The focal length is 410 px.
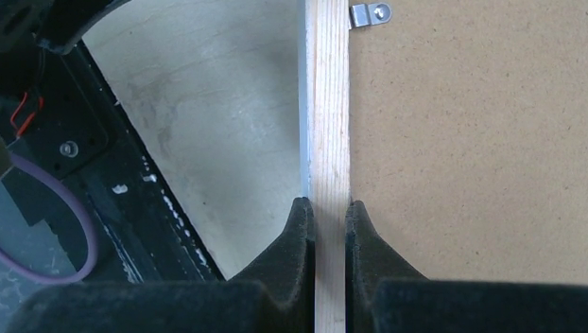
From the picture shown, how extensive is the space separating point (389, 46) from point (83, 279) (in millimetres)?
329

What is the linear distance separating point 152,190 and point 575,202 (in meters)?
0.29

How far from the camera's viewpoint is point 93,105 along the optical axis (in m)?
0.34

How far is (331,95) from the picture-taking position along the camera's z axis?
5.35 inches

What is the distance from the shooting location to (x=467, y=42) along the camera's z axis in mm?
170

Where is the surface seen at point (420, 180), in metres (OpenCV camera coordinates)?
(0.055, 0.006, 0.174)

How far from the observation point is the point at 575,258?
188mm

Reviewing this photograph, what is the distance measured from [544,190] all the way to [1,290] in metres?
0.45

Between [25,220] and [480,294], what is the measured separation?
42.3cm

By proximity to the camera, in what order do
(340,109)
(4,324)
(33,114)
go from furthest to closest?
(4,324)
(33,114)
(340,109)

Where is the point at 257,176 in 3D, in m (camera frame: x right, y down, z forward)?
(-0.027, 0.007, 0.317)

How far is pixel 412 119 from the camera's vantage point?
0.555 ft

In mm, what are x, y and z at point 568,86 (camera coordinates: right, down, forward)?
(130, -38, 181)

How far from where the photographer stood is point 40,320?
0.115ft

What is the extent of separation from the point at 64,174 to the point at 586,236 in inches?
14.65

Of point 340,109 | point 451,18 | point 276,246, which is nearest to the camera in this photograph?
point 276,246

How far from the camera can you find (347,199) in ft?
0.45

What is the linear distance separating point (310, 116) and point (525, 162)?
0.363 ft

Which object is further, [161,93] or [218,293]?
[161,93]

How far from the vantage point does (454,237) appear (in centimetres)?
17.8

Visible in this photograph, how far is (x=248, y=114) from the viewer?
313 mm

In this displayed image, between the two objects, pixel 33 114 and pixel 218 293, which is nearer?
pixel 218 293
